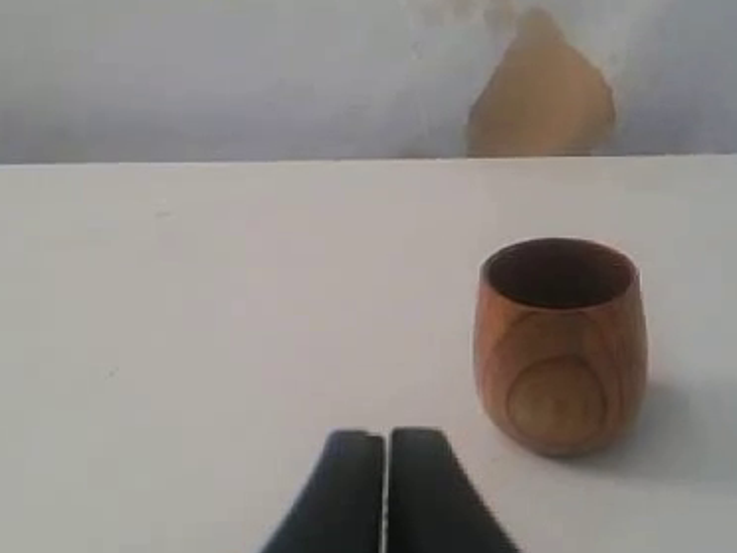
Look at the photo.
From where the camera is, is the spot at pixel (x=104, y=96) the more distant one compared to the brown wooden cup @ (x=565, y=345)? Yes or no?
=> Yes
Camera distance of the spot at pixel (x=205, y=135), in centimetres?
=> Depth: 83.8 cm.
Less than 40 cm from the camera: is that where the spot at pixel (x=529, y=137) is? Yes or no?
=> No
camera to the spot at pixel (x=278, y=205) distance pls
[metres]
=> Its depth is about 0.699 m.
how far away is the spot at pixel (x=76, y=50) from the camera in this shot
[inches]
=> 31.9 in, roughly.
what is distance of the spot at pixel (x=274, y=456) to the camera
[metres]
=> 0.449 m from the camera.
